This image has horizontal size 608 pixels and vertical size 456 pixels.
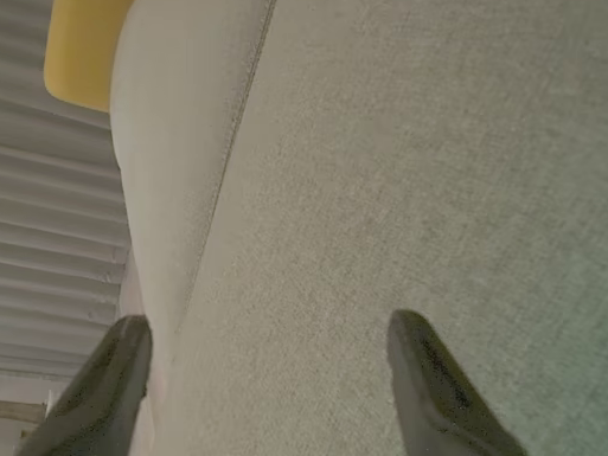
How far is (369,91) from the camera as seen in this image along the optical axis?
0.22 metres

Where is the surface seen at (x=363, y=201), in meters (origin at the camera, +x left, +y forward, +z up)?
(-0.020, 0.204, 0.009)

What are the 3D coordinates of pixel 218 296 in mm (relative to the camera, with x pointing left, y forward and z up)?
(49, 329, -39)

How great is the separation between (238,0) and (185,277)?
0.944ft

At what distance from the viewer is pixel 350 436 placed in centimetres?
17.9

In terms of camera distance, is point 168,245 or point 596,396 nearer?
point 596,396

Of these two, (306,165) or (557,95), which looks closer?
(557,95)

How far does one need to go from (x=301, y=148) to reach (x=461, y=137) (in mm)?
108

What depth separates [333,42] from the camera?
10.28 inches

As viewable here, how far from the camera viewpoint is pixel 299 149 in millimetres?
266

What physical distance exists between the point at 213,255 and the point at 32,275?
3793 mm

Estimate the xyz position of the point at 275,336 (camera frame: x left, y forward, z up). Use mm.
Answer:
(12, 240, -46)

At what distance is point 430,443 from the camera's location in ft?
0.26

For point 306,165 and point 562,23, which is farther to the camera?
point 306,165

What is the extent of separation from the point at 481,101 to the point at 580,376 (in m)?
0.08

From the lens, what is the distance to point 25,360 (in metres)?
3.88

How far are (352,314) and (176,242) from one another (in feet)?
1.60

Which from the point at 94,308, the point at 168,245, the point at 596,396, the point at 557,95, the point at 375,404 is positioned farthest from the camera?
the point at 94,308

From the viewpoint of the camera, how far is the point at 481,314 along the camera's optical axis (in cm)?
14.5

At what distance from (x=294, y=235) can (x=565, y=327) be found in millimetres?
139

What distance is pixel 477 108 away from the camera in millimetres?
164

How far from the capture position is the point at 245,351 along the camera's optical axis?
267mm

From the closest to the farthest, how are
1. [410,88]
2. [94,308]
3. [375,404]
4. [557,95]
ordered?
1. [557,95]
2. [375,404]
3. [410,88]
4. [94,308]
